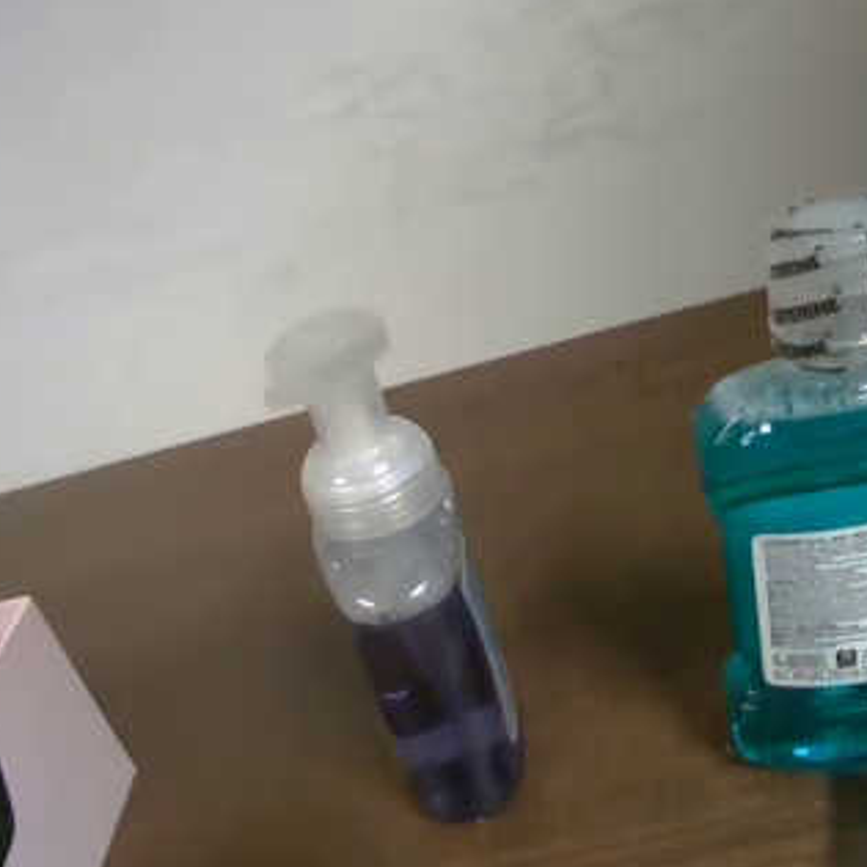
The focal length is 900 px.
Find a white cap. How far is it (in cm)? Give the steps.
Pixel: (840, 251)
Edges: (837, 198), (844, 366)
Span in the image = √((844 - 837)² + (366 - 198)²) = 168 px
Real span ≈ 3.8 cm
Distance from the camera = focal length · real span / span in the image = 900 · 3.8 / 168 = 20.4 cm
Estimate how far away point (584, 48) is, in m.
0.534
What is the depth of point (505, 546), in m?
0.429
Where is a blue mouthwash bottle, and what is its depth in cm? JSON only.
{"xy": [854, 433], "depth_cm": 21.6}
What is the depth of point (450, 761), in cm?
28.3
